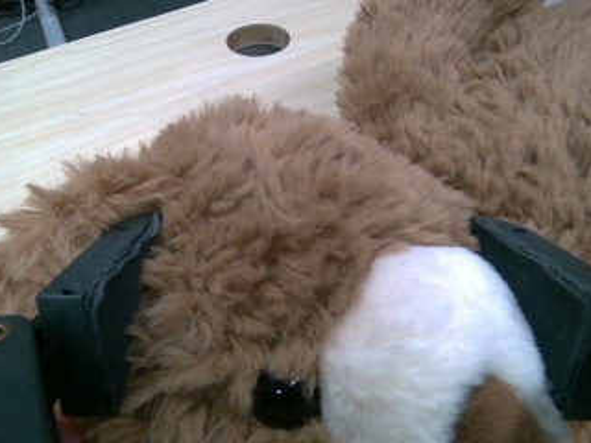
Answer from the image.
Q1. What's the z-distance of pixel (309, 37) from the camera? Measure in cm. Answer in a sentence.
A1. From where the picture was taken, pixel (309, 37) is about 31.7 centimeters away.

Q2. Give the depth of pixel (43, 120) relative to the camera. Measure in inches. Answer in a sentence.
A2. From the viewpoint of this photo, pixel (43, 120) is 9.9 inches away.

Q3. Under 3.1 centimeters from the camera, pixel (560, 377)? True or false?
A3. False

